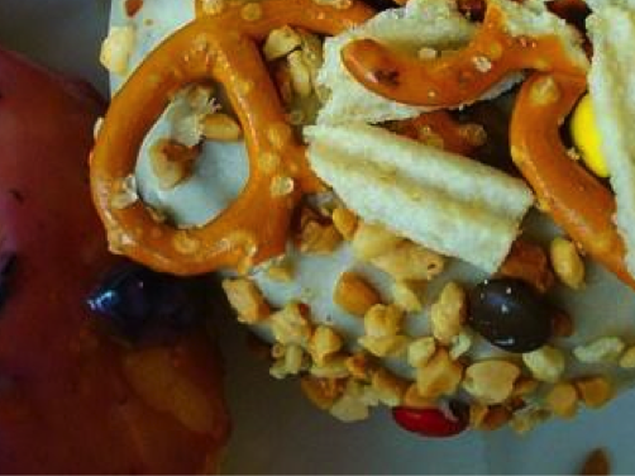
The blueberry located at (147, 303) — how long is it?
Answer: 0.016 m
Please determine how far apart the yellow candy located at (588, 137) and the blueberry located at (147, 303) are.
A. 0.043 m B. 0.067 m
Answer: B. 0.067 m
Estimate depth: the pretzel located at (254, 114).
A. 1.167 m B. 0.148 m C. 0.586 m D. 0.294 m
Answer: D. 0.294 m
